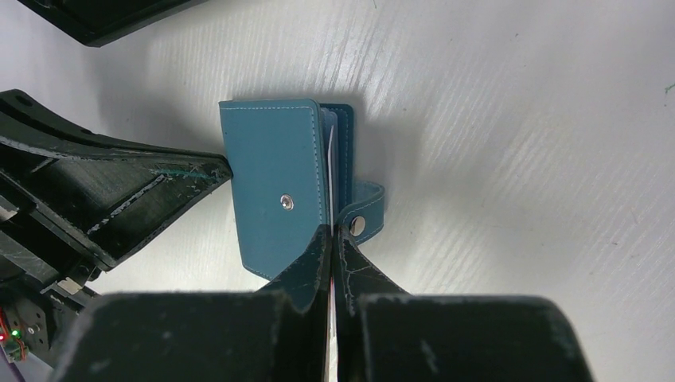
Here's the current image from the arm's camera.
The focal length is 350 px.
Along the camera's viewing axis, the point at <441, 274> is 18.9 cm out.
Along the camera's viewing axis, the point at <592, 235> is 15.6 cm out.
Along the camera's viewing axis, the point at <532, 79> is 14.5 cm out.
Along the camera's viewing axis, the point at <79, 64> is 23.5 cm out.
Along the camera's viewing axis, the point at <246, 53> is 18.8 cm out.
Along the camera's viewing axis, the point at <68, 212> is 17.1 cm out.
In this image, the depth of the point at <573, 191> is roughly 15.3 cm.
